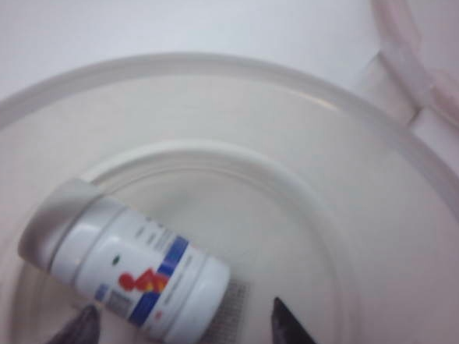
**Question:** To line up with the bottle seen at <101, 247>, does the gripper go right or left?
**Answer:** Left.

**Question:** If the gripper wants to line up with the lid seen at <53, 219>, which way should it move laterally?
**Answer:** Left.

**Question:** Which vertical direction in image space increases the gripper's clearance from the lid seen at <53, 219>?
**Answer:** Down.

